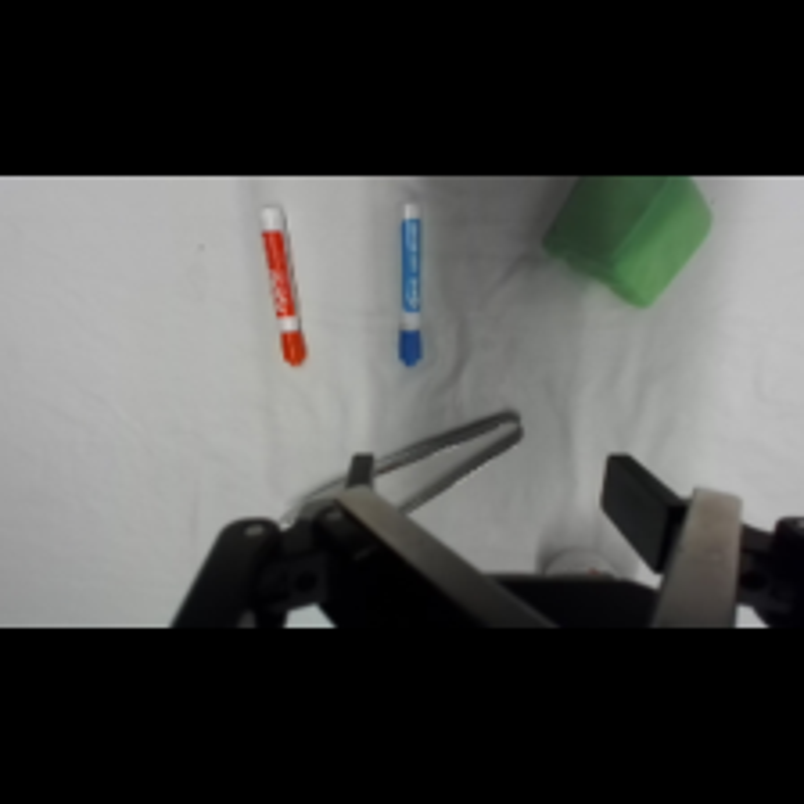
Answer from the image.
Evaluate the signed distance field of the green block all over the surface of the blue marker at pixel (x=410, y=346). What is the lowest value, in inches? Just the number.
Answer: 3.8
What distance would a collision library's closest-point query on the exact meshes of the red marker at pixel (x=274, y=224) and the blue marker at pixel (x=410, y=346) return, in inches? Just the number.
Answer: 3.2
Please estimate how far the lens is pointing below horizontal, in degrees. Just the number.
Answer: 73
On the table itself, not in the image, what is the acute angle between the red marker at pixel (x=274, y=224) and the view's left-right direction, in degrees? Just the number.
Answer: 84
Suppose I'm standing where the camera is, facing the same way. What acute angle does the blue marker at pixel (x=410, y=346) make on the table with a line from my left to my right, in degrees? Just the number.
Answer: 89
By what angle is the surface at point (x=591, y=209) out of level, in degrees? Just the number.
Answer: 48
